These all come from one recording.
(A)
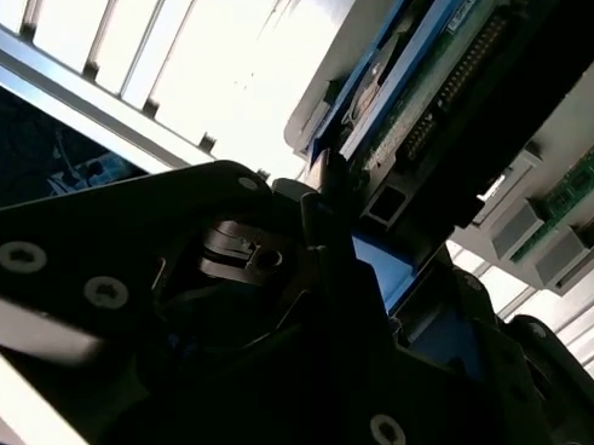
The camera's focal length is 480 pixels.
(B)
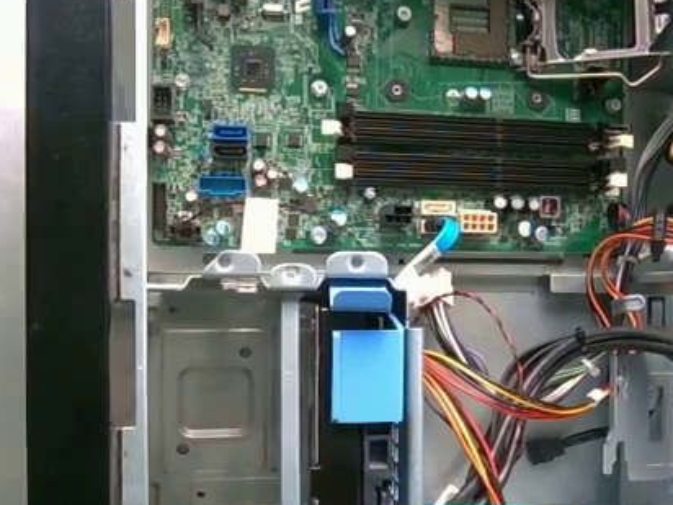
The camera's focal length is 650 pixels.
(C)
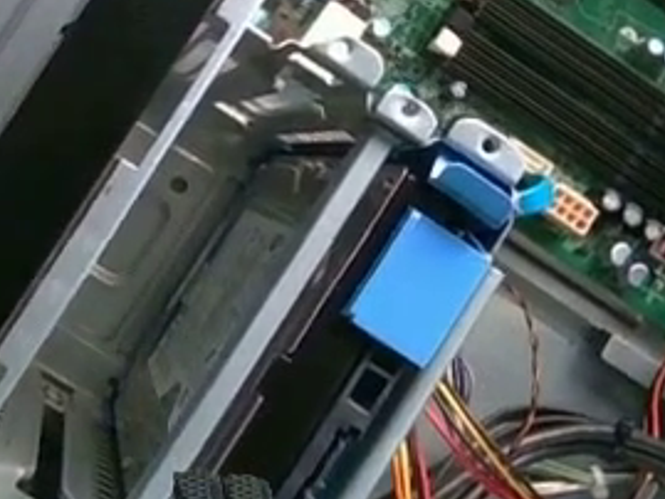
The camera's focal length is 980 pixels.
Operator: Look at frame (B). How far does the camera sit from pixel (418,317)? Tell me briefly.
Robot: The scene depth at pixel (418,317) is 326 mm.
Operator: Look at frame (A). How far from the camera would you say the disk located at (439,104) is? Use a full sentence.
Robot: The disk located at (439,104) appears at a camera distance of 114 mm.
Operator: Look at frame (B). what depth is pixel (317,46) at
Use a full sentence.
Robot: Relative to the camera, pixel (317,46) sits at a depth of 326 mm.
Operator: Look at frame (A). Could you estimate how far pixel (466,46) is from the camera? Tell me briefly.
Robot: Pixel (466,46) is at a depth of 108 mm.
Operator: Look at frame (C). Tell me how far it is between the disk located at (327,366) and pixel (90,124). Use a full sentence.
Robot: Measured point to point, the disk located at (327,366) and pixel (90,124) are 72 mm apart.
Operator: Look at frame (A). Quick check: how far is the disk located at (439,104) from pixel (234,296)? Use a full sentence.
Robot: Taking depth into account, the disk located at (439,104) and pixel (234,296) are 66 mm apart.
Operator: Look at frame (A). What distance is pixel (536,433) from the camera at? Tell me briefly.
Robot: Pixel (536,433) has a depth from the camera of 75 mm.
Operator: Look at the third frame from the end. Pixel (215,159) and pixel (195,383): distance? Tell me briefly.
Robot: The 3D distance between pixel (215,159) and pixel (195,383) comes to 258 mm.
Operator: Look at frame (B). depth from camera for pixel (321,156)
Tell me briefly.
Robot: The camera's distance to pixel (321,156) comes out to 323 mm.
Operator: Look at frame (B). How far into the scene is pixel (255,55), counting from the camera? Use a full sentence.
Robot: Seen from the camera, pixel (255,55) lies at a depth of 321 mm.
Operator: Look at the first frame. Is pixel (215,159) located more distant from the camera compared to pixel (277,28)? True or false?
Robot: true
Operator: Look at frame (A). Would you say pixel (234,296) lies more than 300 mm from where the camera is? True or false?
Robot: false
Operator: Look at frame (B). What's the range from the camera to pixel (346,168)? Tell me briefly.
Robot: The depth of pixel (346,168) is 302 mm.
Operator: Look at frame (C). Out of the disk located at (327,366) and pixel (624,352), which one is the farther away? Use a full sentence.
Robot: From the camera's viewpoint, the farther of the disk located at (327,366) and pixel (624,352) is pixel (624,352).
